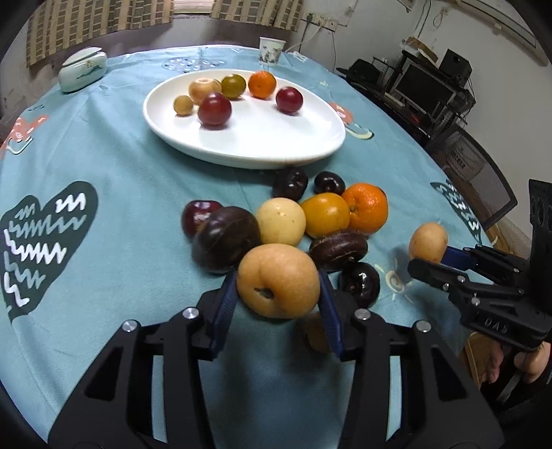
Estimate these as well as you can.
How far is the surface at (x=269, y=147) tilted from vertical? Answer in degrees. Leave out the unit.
90
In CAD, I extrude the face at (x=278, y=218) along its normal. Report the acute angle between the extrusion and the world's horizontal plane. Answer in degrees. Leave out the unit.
70
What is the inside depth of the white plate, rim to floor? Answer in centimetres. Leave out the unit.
3
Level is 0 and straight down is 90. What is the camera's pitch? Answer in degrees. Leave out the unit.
53
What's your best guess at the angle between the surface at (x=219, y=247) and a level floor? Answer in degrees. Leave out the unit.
50
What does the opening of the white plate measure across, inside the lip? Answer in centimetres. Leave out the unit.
24
